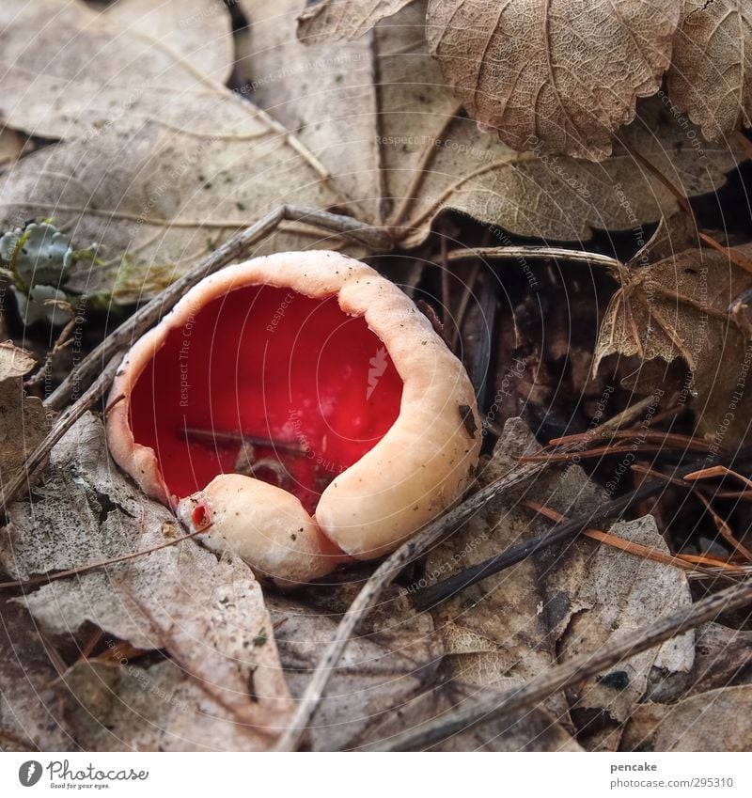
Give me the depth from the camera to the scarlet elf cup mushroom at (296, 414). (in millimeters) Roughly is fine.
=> 130
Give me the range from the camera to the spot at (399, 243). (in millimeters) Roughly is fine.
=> 133
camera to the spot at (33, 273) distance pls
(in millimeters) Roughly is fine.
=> 135
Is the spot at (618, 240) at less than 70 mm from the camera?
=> no
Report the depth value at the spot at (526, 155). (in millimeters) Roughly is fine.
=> 129
